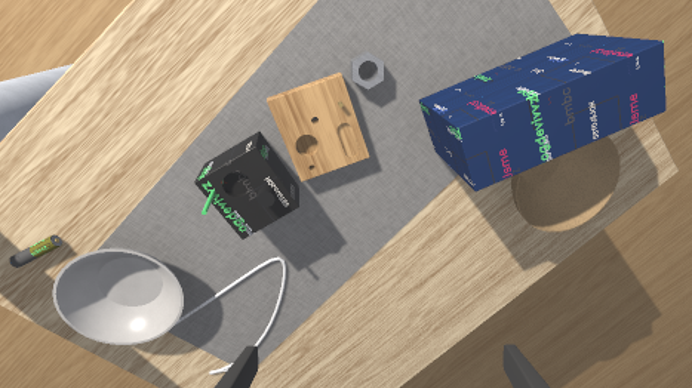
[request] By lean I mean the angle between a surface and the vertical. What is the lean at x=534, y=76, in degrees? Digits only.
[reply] 0
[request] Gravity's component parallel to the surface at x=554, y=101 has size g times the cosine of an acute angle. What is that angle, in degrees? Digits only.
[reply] 90
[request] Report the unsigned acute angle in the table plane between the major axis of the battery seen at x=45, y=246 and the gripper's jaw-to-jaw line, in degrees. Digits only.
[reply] 24
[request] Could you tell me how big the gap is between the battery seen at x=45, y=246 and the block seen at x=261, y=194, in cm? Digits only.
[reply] 17.6
